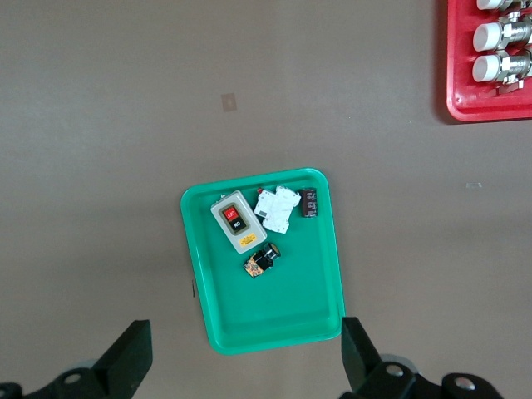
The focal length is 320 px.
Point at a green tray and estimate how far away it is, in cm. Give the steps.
Pixel: (291, 305)
Opposite edges: (251, 176), (279, 346)
Size in pixels = √((279 - 251)² + (346 - 176)²) = 172 px
Real size ≈ 33.2 cm
Depth = focal length × real size / size in pixels = 320 × 33.2 / 172 = 61.8 cm
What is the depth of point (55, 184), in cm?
59.1
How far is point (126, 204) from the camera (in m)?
0.599
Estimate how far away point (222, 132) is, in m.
0.580
